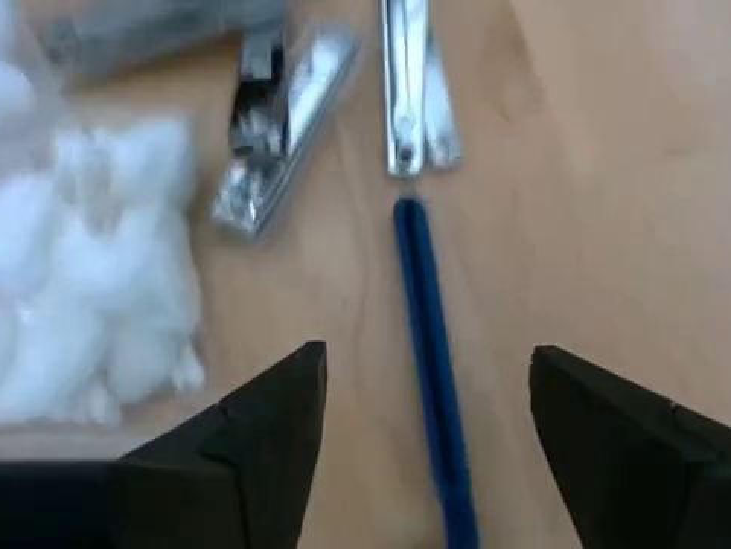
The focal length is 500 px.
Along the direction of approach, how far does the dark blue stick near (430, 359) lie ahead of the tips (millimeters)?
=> 29 mm
